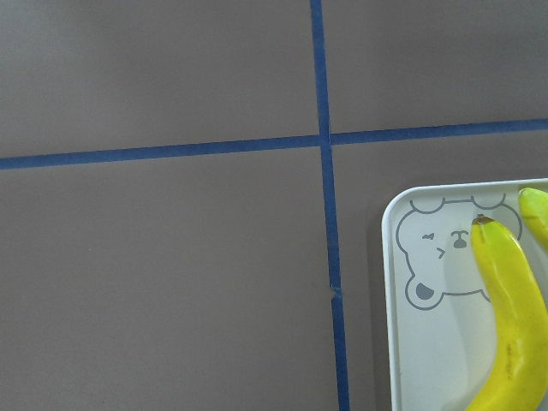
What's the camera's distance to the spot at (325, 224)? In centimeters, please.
Approx. 35.3 centimeters
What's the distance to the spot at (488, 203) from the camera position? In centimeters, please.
Approx. 35.4 centimeters
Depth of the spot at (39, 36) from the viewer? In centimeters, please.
Approx. 34.3 centimeters
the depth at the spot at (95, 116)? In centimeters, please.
Approx. 34.7 centimeters
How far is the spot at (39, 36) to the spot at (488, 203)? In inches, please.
Approx. 16.5 inches
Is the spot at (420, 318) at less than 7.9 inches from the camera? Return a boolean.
False
